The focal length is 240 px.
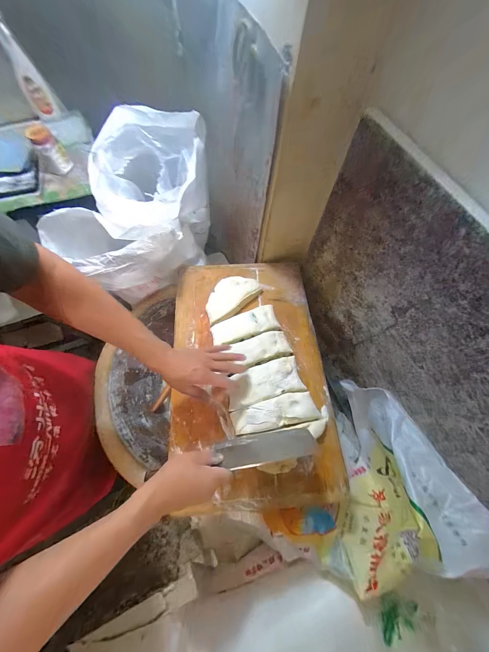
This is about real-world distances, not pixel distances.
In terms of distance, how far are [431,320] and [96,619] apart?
1710 millimetres

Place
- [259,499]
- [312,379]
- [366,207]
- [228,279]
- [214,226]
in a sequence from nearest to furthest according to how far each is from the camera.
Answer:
[366,207], [259,499], [312,379], [228,279], [214,226]

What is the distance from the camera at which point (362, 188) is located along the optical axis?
1.511 feet

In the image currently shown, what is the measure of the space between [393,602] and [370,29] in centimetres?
99.0

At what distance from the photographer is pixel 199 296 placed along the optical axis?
0.706 m

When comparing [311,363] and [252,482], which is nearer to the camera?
[252,482]

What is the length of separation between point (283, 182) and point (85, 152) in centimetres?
72.3

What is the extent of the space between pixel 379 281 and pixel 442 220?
165mm

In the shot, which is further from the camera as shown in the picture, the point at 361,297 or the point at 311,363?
the point at 311,363

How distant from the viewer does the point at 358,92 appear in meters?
0.415

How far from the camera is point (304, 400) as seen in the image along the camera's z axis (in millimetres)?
576

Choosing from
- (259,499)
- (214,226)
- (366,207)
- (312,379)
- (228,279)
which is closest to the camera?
(366,207)

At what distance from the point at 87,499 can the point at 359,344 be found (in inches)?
29.99

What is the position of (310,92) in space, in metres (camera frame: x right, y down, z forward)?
(0.115, -0.406, 0.413)

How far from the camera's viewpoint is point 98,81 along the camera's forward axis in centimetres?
78.5

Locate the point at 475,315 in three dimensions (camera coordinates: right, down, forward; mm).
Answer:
(341, -16, 351)

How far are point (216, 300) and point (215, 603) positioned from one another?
765 millimetres

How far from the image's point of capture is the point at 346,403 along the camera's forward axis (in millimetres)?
862

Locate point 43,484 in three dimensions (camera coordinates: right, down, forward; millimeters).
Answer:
(-292, 230, 345)

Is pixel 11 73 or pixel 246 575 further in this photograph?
pixel 11 73

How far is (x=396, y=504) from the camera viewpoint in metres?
0.607

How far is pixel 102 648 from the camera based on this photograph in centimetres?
108.2

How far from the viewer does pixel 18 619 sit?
0.784ft
